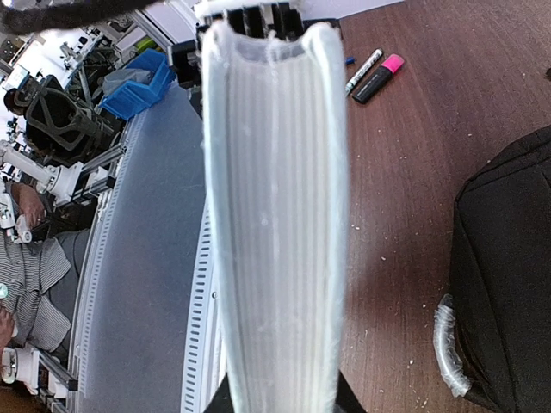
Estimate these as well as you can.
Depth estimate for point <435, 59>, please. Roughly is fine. Around 379 millimeters.
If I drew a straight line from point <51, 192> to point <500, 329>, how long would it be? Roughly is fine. Around 1174 millimeters.
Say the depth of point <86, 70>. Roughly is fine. Around 2907 millimeters.
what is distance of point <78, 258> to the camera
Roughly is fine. Around 715 millimeters.
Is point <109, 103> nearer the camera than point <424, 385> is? No.
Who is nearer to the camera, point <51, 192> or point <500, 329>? Point <500, 329>.
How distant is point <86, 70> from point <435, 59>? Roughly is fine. Around 4007 millimeters.
